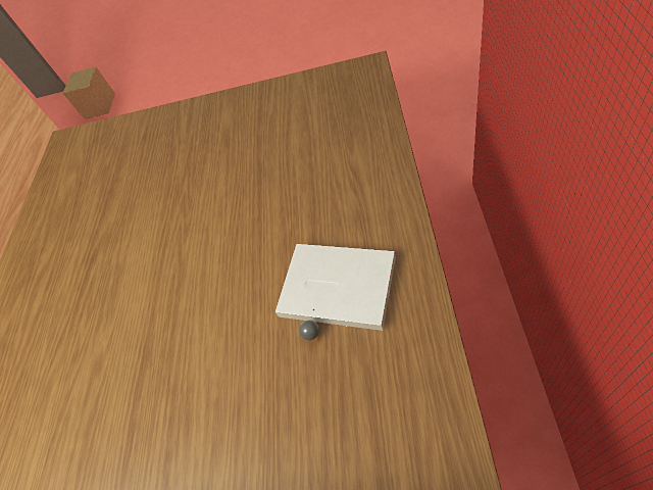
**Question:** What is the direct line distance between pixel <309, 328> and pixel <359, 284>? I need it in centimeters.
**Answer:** 13.6 centimeters.

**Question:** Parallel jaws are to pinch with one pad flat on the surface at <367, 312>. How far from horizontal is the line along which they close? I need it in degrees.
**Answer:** 90°.

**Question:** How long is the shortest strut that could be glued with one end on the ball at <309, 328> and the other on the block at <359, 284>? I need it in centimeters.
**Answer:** 0.7 centimeters.

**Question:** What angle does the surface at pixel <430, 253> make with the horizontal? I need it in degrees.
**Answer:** 0°.

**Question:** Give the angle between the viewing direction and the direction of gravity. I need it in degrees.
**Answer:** 36°.

